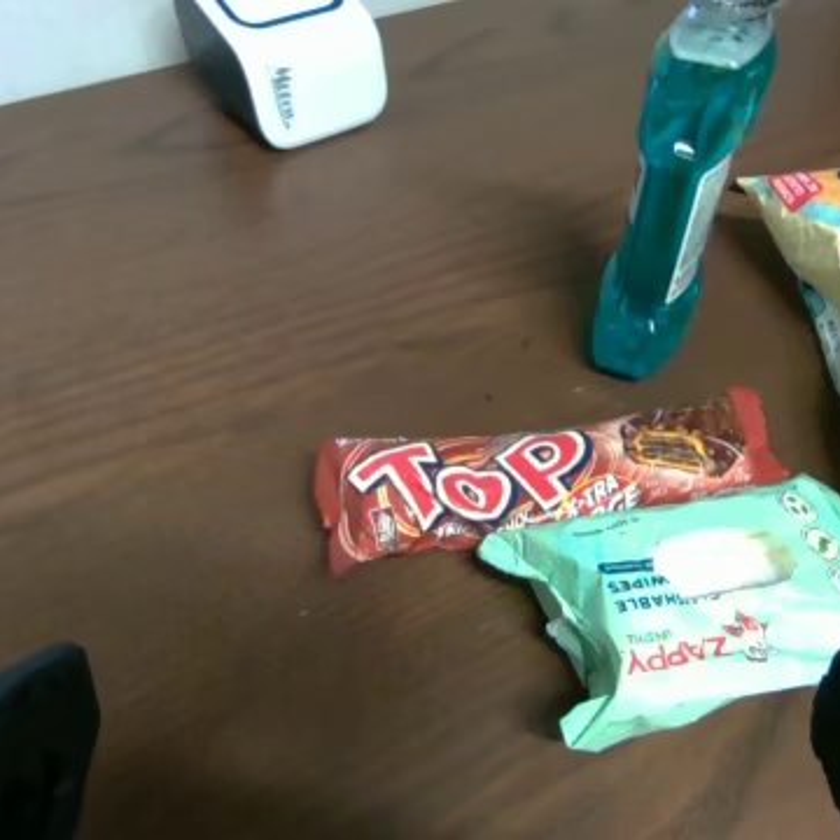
(1) Left or right of the claw is the green wipes pack at pixel <708, 596>?
Solution: right
(2) Sideways distance, fingertips to the bottle at pixel <717, 45>? Round it. Don't use digits.
Solution: three inches to the right
(3) The white barcode scanner at pixel <288, 54>: how far above or below the gripper axis, as the wrist camera sees it? Round it. Don't use digits.
Solution: three inches up
(4) left or right to line up w/ the white barcode scanner at pixel <288, 54>?
Solution: left
(5) Where does the red Top chocolate bar at pixel <411, 493> sit, left or right, with respect to the gripper?
Solution: left
(6) in gripper frame, up/down to the bottle at pixel <717, 45>? Round it. Don't use digits.
Solution: three inches up
